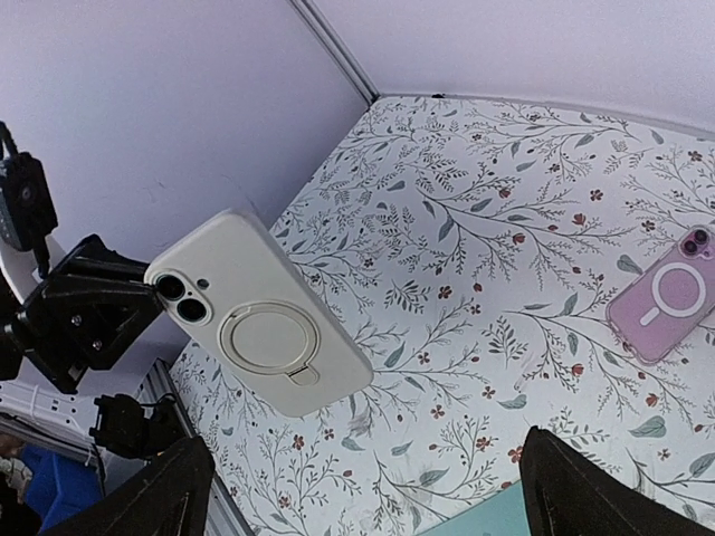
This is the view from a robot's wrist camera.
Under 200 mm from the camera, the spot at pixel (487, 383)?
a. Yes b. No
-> b.
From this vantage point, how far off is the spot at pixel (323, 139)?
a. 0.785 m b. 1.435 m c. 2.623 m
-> a.
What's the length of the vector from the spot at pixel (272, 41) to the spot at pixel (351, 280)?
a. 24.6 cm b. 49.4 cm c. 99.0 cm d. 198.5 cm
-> b.
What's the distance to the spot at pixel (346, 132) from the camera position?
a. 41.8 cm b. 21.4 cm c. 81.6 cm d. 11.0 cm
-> c.
